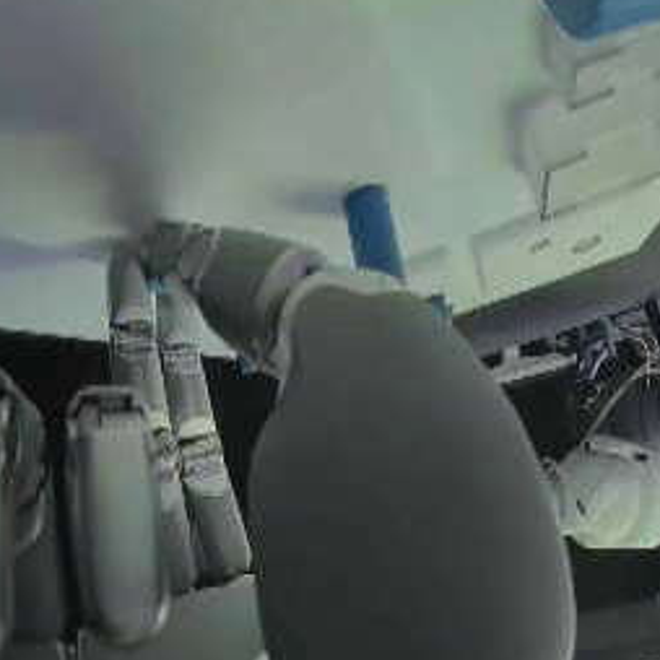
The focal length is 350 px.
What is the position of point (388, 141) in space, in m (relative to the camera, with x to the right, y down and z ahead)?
(0.020, -0.049, 0.112)

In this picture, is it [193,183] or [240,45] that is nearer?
[240,45]

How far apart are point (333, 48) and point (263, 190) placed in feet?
0.158

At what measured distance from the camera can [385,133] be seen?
109 mm

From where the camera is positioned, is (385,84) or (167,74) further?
(385,84)

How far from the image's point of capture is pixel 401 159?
0.401 feet

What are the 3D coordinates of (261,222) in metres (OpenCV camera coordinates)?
(-0.025, -0.033, 0.130)

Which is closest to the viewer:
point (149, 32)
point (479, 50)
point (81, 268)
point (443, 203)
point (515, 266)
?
point (149, 32)

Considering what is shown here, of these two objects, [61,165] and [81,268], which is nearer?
[61,165]

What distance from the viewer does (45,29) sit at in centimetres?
4.6

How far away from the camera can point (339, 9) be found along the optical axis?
7.0 cm

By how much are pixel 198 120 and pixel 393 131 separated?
0.060 meters

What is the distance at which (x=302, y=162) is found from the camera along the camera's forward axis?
109mm

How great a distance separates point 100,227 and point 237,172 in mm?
51

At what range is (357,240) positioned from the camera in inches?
4.58

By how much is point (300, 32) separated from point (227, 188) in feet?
0.162

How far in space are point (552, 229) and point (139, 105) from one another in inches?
8.29

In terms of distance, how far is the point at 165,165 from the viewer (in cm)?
9.2

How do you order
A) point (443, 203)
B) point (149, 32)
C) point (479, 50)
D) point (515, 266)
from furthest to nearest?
point (515, 266), point (443, 203), point (479, 50), point (149, 32)

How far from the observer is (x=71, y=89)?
60 mm

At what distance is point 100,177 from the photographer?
85 millimetres

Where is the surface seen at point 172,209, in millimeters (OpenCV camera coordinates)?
(-52, -34, 109)

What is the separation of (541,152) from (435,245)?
0.085 m
